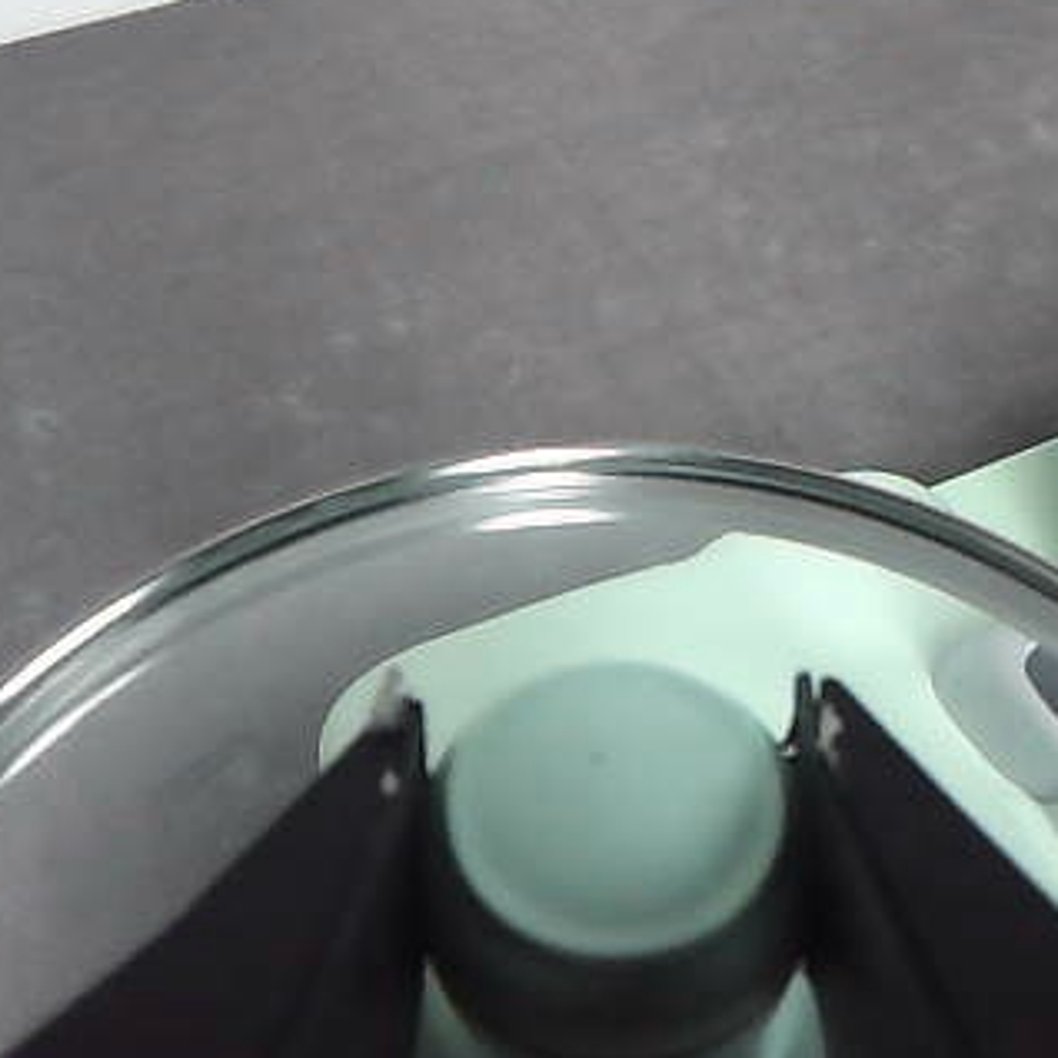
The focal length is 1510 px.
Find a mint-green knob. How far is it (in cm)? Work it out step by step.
Pixel: (613, 896)
Edges: (434, 863), (786, 863)
Span in pixels = 786 - 434 = 352 px
True span ≈ 2.6 cm
Depth = focal length * true span / span in pixels = 1510 * 2.6 / 352 = 11.2 cm
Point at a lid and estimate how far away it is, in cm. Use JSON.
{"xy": [104, 860], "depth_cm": 16.3}
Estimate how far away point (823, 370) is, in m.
0.51
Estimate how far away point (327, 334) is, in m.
0.52
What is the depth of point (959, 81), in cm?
61.0
